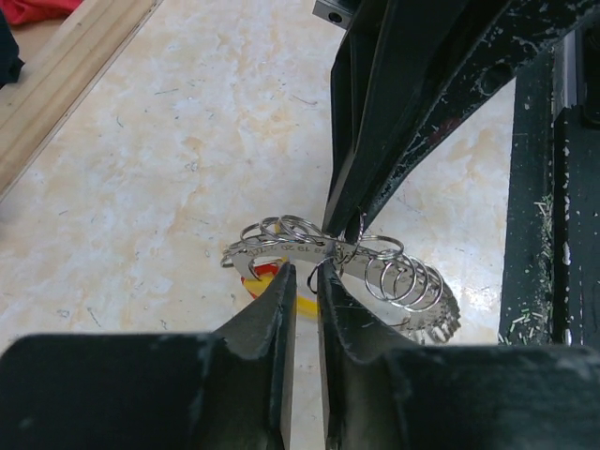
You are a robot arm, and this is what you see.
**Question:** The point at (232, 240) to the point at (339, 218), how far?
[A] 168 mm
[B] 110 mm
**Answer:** [A]

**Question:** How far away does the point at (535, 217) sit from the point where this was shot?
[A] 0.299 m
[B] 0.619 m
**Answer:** [A]

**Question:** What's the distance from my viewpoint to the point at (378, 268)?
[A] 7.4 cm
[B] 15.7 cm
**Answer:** [B]

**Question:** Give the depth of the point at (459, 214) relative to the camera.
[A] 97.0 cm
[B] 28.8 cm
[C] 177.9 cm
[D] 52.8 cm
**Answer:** [B]

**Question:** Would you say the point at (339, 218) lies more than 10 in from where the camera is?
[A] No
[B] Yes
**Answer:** [A]

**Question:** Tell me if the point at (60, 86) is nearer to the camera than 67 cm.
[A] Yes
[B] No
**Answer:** [A]

